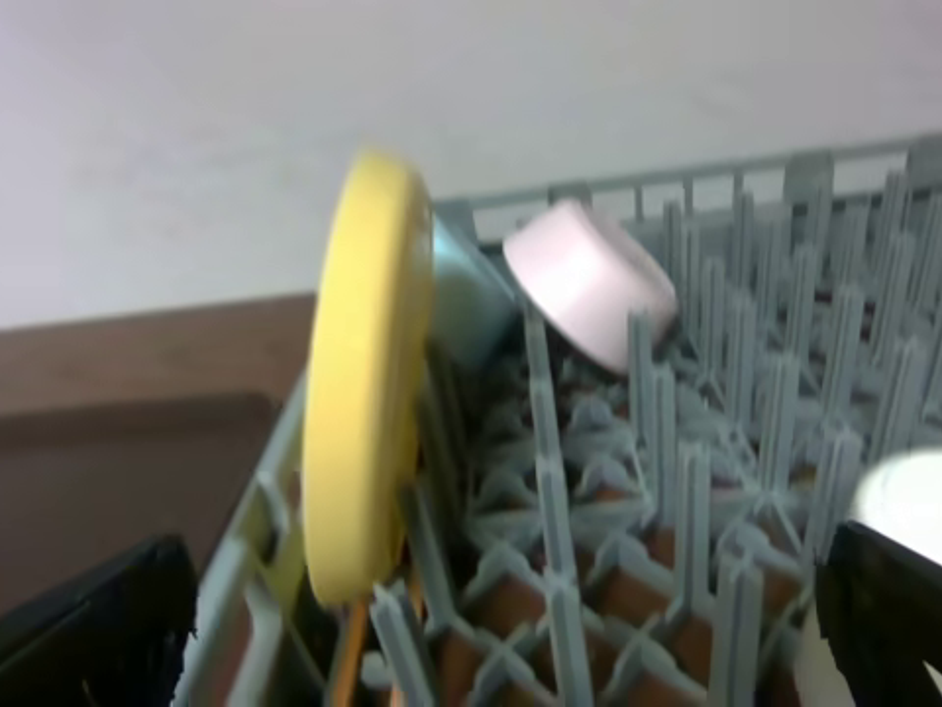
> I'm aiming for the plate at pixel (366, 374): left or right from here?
left
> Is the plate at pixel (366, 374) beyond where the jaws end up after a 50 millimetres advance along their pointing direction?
Yep
